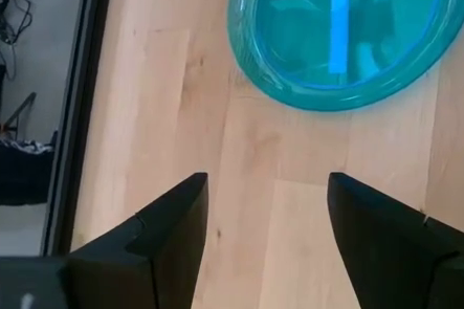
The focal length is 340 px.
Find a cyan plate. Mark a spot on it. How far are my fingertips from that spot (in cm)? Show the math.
Where the fingertips would meet: pixel (269, 193), depth ≈ 11.0 cm
Cyan plate: pixel (351, 20), depth ≈ 22.4 cm
Forward = object depth - fingertip depth = 22.4 - 11.0 = 11.4 cm
Right of the fingertips ≈ 6.5 cm
Down from the fingertips ≈ -9.5 cm
Straight-line distance = √(forward² + right² + down²) = √(11.4² + 6.5² + (-9.5)²) = 16.2 cm
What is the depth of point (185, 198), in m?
0.085
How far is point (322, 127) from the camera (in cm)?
22.7
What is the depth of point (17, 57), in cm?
215.5
